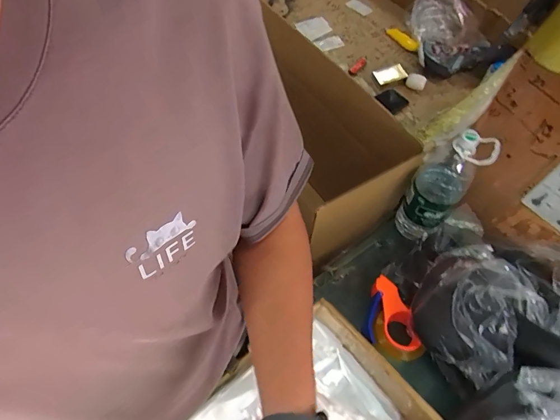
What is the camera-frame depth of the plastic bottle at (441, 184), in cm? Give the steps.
Edge pixels: (480, 136), (399, 233)
Physical size across the view ≈ 26.6 cm
Apparent size = √((480 − 399)² + (233 − 136)²) = 126 px
Focal length ≈ 360 px
Distance from the camera = focal length × physical size ÷ apparent size = 360 × 26.6 ÷ 126 = 76.0 cm
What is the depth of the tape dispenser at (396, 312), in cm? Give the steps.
Edge pixels: (375, 279), (421, 356)
Physical size across the view ≈ 18.4 cm
Apparent size = √((421 − 375)² + (356 − 279)²) = 90 px
Distance from the camera = focal length × physical size ÷ apparent size = 360 × 18.4 ÷ 90 = 73.6 cm
